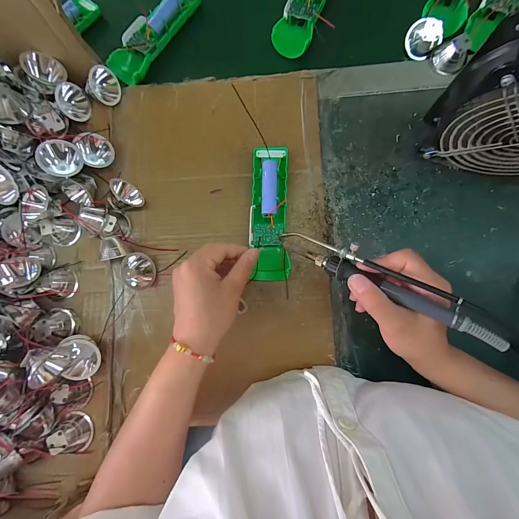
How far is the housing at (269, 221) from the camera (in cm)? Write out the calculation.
Edge pixels: (267, 147), (270, 281)
True span across the view ~ 15.6 cm
Apparent span = sqrt((270 - 267)**2 + (281 - 147)**2) = 134 px
Focal length ~ 280 px
Distance = focal length * true span / apparent span = 280 * 15.6 / 134 = 32.6 cm
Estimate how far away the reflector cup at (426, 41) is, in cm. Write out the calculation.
Edge pixels: (423, 17), (423, 60)
True span across the view ~ 5.4 cm
Apparent span = 60 - 17 = 43 px
Distance = focal length * true span / apparent span = 280 * 5.4 / 43 = 35.2 cm
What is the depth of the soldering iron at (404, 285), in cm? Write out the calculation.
Edge pixels: (279, 234), (516, 340)
True span across the view ~ 22.8 cm
Apparent span = sqrt((516 - 279)**2 + (340 - 234)**2) = 260 px
Distance = focal length * true span / apparent span = 280 * 22.8 / 260 = 24.6 cm
